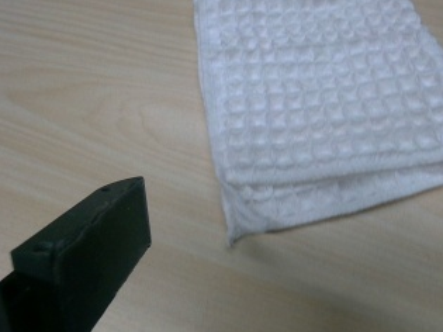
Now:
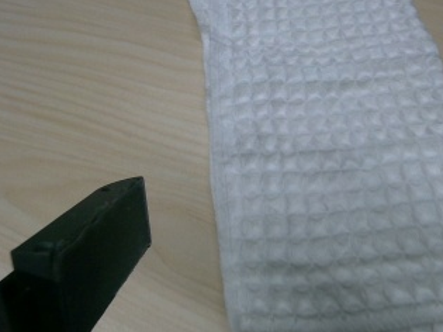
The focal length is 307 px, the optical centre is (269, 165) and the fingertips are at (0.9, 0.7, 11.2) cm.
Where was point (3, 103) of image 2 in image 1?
[4, 26]
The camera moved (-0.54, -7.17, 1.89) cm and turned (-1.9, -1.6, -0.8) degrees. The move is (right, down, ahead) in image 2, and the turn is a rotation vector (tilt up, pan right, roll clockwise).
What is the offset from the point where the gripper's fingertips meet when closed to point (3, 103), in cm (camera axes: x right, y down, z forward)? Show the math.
In image 1: (4, 26)
Lens distortion: small
With the camera's turn undone = (4, 26) rotated by (1.9, 1.6, 0.8) degrees = (17, 13)
Shift in y = 13 - 103 = -90 px
Pixels from centre = 13 - 165 = -152 px
Depth = (focal length · move down - pixels from centre · move ahead) / shift = (307 · (-7.17) - (-152) · 1.89) / (-90) = (-2201.19 - (-287.28)) / (-90) = -1913.91 / (-90) = 21.3 cm
Right of the camera ≈ -18.7 cm
Down from the camera ≈ -4.3 cm
From the fingertips = (right, down, depth) - fingertips = (-18.7, -4.3, 21.3) - (0.9, 0.7, 11.2) = (-19.6, -5.0, 10.1) cm
Between the fingers? no
